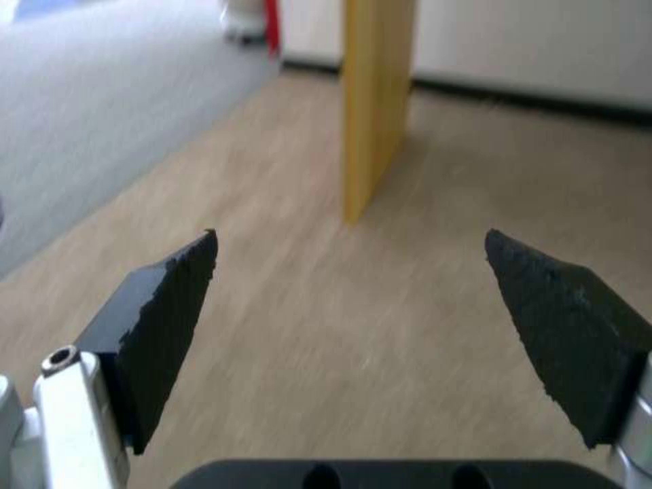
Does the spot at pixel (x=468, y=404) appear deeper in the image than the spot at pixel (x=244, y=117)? no
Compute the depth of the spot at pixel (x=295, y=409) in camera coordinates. 452 millimeters
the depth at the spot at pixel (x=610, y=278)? 567 millimeters
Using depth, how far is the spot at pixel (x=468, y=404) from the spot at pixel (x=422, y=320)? 122 millimeters
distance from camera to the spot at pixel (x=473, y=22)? 964 millimeters
